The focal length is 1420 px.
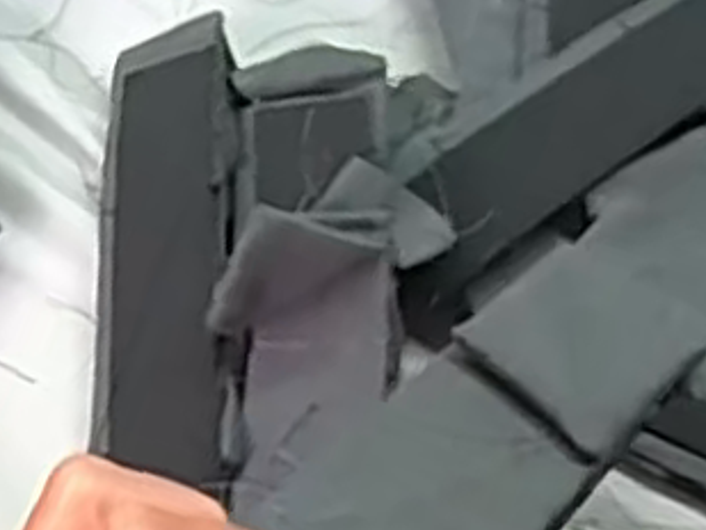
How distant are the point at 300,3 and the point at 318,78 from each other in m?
0.073

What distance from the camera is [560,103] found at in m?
0.465

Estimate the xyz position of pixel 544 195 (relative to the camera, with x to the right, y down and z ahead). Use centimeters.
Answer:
(6.1, -2.2, 45.1)

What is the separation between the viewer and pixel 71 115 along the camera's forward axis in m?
0.503

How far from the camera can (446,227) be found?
0.448 metres

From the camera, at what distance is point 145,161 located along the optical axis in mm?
470

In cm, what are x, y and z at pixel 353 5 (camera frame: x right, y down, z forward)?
(0.0, -9.8, 53.1)

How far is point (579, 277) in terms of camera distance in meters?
0.354

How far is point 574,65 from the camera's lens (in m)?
0.476

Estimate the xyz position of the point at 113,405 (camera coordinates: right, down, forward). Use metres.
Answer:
(-0.074, 0.043, 0.447)

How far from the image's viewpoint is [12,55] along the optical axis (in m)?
0.513

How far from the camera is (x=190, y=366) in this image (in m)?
0.441

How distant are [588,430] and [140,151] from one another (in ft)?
0.690

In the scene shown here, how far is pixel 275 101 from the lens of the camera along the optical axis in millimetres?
467

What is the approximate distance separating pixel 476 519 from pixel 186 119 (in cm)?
20.8
